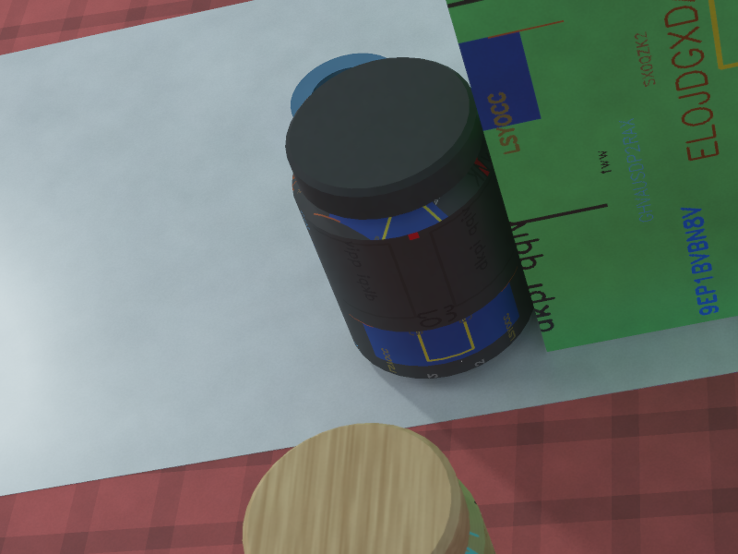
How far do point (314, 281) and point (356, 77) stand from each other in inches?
4.41

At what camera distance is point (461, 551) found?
438 millimetres

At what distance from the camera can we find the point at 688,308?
2.041 ft

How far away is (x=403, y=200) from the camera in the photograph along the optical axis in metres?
0.572

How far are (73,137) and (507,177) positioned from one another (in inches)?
11.31

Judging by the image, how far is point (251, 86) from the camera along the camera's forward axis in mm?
783

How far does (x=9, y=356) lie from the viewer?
70.8cm

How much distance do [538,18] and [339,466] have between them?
15.7 cm

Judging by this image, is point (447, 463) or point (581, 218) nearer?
point (447, 463)

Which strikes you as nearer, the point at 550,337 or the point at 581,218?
the point at 581,218

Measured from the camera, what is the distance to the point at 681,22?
52.5 cm

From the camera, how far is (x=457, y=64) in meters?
0.757

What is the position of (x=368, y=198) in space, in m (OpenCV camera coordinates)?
(0.000, -0.026, 0.571)

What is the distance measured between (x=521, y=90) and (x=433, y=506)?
6.33 inches

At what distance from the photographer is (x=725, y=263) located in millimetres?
605

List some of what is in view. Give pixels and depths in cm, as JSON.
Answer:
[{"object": "jar", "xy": [409, 217], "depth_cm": 57.9}]

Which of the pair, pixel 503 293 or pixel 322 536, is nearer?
pixel 322 536

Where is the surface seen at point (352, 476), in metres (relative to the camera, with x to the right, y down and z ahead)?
(-0.004, 0.052, 0.449)
